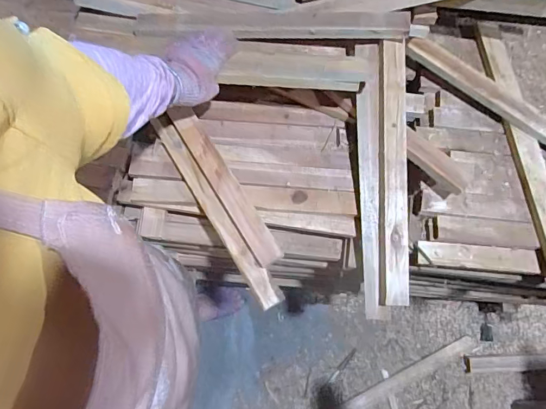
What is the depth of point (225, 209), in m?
0.713
